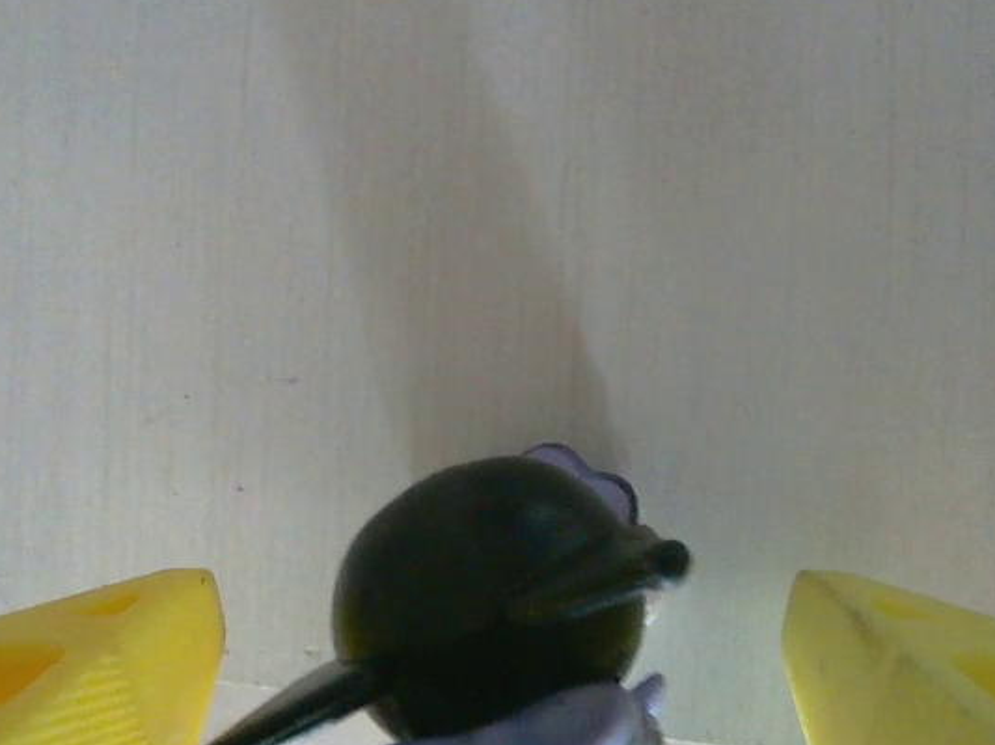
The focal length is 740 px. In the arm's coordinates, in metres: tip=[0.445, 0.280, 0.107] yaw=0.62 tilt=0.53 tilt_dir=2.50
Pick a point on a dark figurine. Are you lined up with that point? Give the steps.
Dark figurine: at (481, 598)
Where the gripper would land: (504, 608)
Offset right in the picture ~ 0.001 m
Offset up in the picture ~ 0.008 m
Picture right, in the arm's axes = (cos(yaw), sin(yaw)) = (cos(0.62), sin(0.62)) = (0.814, 0.581)
Picture up, in the arm's axes = (-sin(yaw), cos(yaw)) = (-0.581, 0.814)
Move = offset right * picture right + offset up * picture up = 0.001 * (0.814, 0.581) + 0.008 * (-0.581, 0.814) = (-0.004, 0.007) m
New position = tip + move = (0.445, 0.280) + (-0.004, 0.007) = (0.441, 0.287) m
Length of the move = sqrt((-0.004)**2 + 0.007**2) = 0.008 m
Lined up (within 0.02 m)? 0.008 < 0.02, so yes
